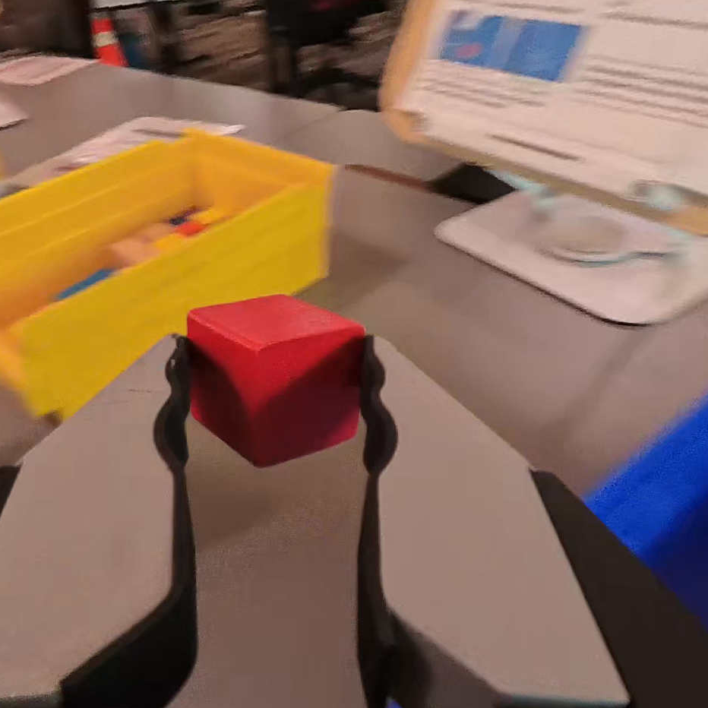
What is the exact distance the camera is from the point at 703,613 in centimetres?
30.8

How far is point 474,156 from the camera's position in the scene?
0.500 m

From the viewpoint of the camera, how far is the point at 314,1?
9.657ft

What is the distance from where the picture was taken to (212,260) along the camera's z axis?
1.489 feet

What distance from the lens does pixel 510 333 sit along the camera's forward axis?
19.57 inches

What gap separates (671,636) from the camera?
7.2cm

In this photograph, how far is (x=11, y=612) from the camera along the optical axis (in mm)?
64

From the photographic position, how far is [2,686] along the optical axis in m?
0.056
